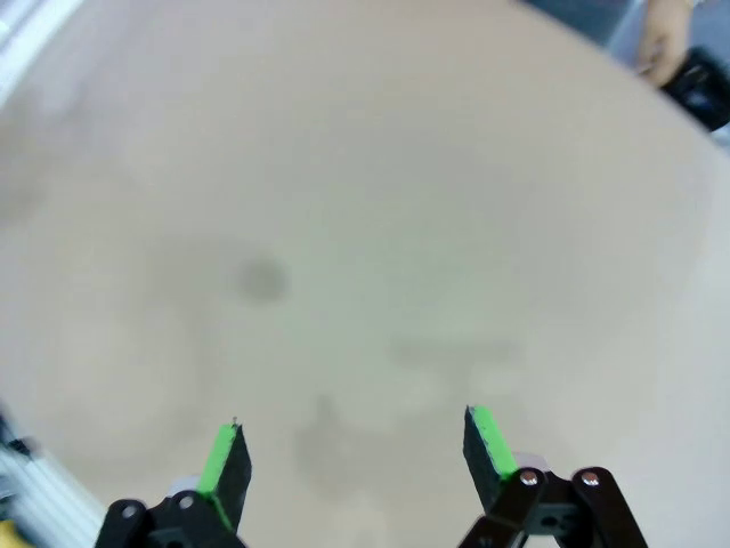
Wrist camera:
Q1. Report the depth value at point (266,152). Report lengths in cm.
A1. 27.1

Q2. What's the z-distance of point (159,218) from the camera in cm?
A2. 27.2

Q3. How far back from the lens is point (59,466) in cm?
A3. 27.1

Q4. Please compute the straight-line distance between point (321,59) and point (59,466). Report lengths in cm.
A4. 40.8

